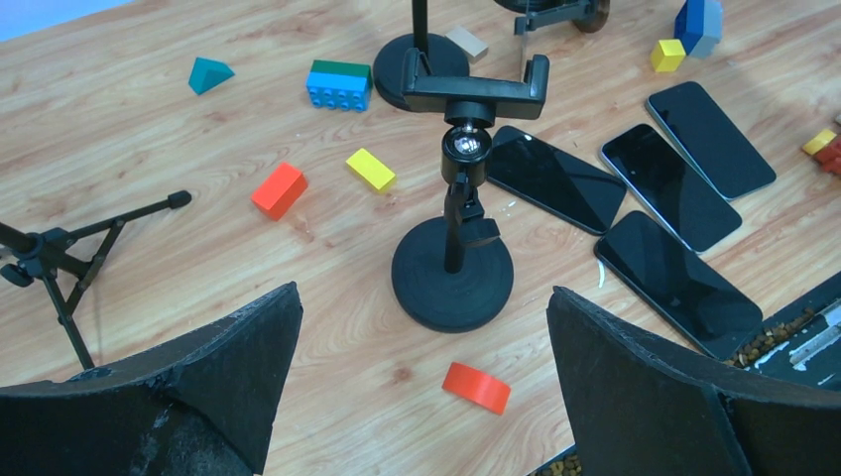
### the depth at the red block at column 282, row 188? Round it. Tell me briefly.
Roughly 41 centimetres.

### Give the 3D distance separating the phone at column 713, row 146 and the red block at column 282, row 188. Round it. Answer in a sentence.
I get 45 centimetres.

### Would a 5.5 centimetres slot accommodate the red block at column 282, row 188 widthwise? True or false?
true

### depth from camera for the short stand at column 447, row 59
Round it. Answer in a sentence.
It's about 49 centimetres away.

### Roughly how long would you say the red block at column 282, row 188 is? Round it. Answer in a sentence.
I make the red block at column 282, row 188 about 5 centimetres.

